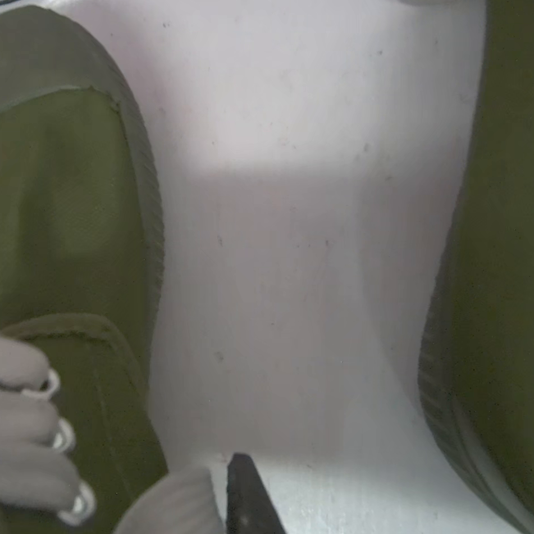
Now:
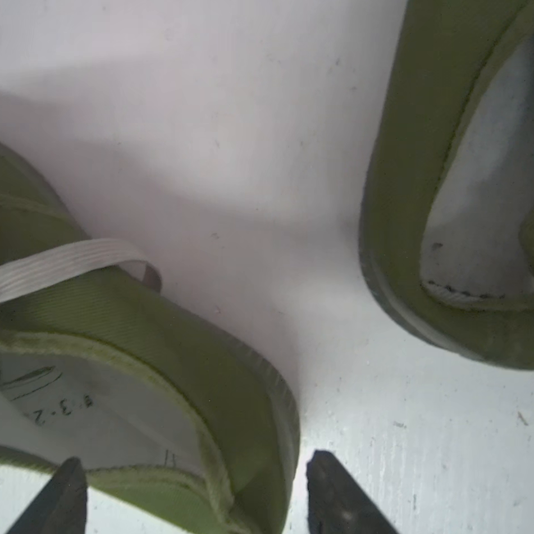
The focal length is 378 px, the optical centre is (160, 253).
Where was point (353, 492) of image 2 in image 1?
on the gripper
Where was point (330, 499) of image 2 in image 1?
on the gripper
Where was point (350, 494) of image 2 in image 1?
on the gripper
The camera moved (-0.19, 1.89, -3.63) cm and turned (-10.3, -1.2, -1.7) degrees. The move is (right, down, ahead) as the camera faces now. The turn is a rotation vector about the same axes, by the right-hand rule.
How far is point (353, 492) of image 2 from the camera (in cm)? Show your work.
Match in image 1: it moves with the camera, so can't triangulate
Depth by eye ≈ 7.7 cm
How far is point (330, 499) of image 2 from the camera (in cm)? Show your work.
Match in image 1: it moves with the camera, so can't triangulate
Depth by eye ≈ 7.6 cm
